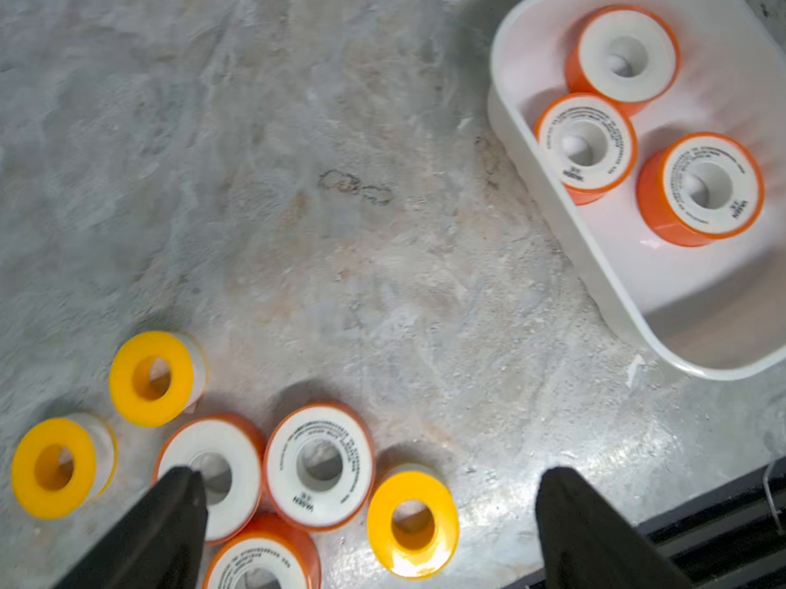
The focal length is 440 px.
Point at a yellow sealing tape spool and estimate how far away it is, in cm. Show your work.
Pixel: (416, 548)
Opposite edges: (367, 522), (458, 522)
Apparent size = 458 - 367 = 91 px
Real size: about 5.8 cm
Depth = focal length * real size / apparent size = 440 * 5.8 / 91 = 28.0 cm
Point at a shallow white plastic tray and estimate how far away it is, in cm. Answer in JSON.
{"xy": [728, 303], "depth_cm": 30.0}
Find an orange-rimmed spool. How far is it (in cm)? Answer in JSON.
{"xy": [698, 184], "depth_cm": 31.9}
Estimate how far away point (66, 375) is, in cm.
33.3
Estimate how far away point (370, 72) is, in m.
0.356
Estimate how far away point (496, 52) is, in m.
0.297
